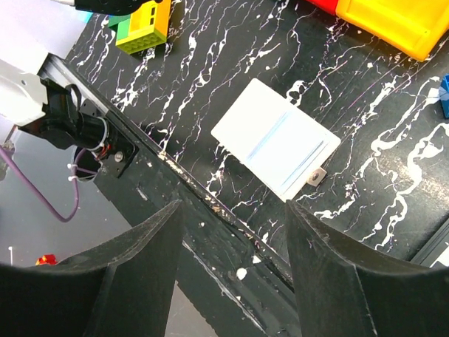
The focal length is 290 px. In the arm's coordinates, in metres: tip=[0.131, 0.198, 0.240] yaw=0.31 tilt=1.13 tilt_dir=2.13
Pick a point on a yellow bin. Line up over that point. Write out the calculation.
Yellow bin: pixel (424, 16)
Going straight down, the gripper lands at: (324, 220)
Gap right in the image ≈ 0.129 m
Gap up in the image ≈ 0.228 m
Image right, in the arm's axes = (cos(yaw), sin(yaw)) = (cos(0.31), sin(0.31)) = (0.952, 0.305)
Image up, in the arm's axes = (-sin(yaw), cos(yaw)) = (-0.305, 0.952)
Move = gap right * image right + gap up * image up = 0.129 * (0.952, 0.305) + 0.228 * (-0.305, 0.952) = (0.053, 0.256) m
Target = tip + move = (0.131, 0.198) + (0.053, 0.256) = (0.184, 0.454) m
Distance to move = sqrt(0.053^2 + 0.256^2) = 0.261 m
Lined up before the move (within 0.02 m)? 0.261 >= 0.02, so no
